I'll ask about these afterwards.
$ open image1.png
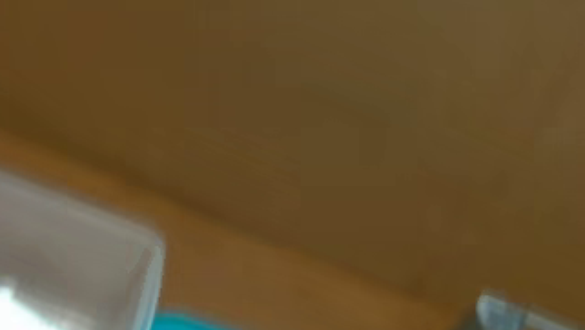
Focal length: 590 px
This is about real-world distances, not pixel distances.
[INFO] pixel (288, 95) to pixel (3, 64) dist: 294 mm
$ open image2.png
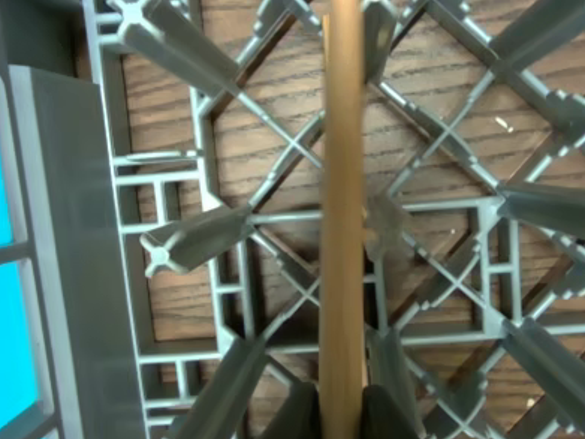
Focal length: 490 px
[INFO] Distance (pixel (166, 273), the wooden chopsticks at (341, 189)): 134 mm
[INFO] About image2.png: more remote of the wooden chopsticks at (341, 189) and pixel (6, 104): pixel (6, 104)
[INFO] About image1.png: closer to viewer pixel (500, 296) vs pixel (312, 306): pixel (312, 306)
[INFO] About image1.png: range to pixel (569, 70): 610 mm
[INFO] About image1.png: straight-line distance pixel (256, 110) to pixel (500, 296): 401 mm
